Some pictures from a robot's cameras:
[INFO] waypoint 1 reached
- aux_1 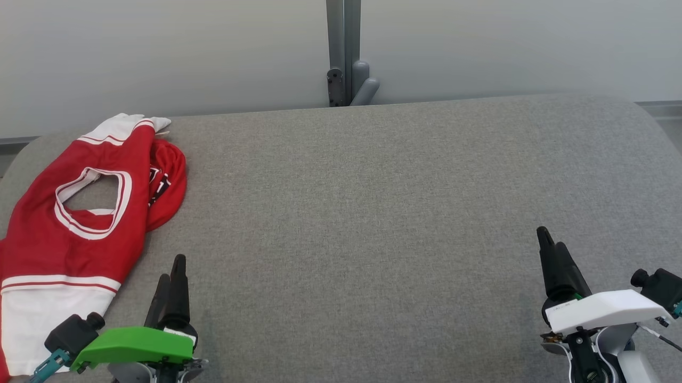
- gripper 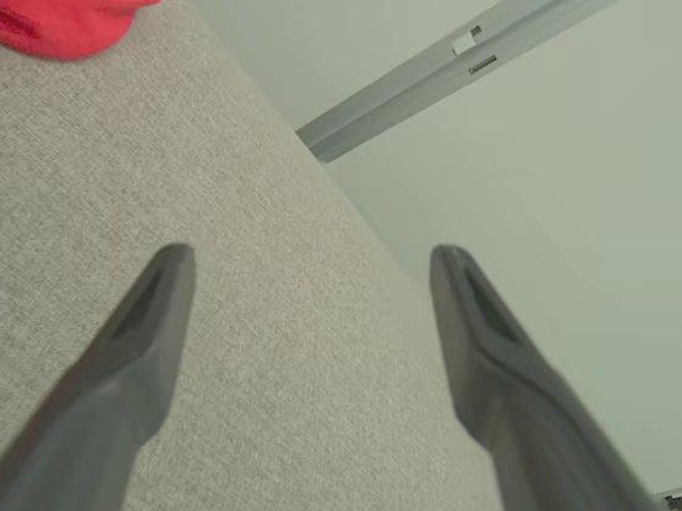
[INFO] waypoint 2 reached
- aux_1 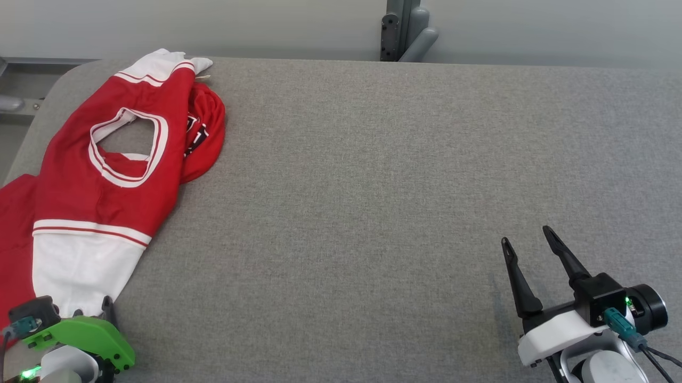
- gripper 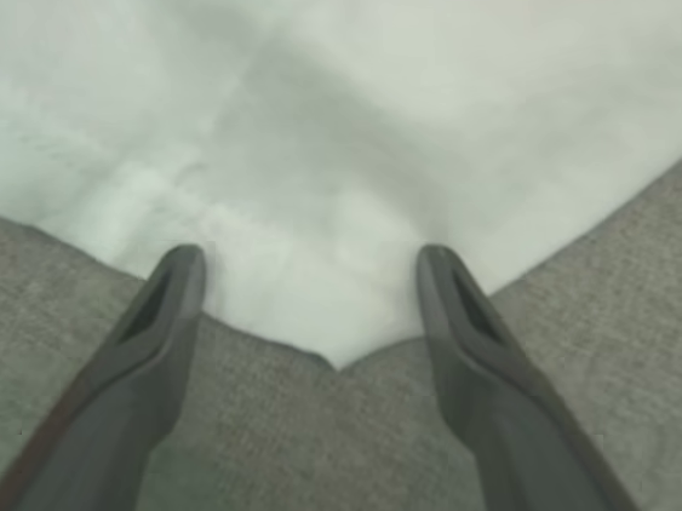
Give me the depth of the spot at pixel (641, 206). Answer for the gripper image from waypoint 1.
76.5 centimeters

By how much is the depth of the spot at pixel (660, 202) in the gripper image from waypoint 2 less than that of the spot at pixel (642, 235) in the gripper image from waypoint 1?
69.1 centimeters

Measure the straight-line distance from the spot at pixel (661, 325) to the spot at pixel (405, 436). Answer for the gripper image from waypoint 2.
4.4 centimeters

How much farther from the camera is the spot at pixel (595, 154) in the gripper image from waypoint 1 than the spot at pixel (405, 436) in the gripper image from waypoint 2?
63.9 centimeters

